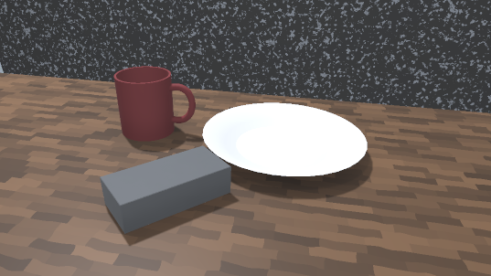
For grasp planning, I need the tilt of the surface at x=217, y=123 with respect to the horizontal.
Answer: 27°
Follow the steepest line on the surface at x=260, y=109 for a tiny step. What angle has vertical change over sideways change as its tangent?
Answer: 27°
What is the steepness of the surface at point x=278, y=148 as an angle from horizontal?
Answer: 0°
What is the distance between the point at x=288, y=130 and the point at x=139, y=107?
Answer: 0.23 metres
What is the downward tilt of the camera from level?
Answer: 27°
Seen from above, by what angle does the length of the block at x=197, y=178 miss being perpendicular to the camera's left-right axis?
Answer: 51°
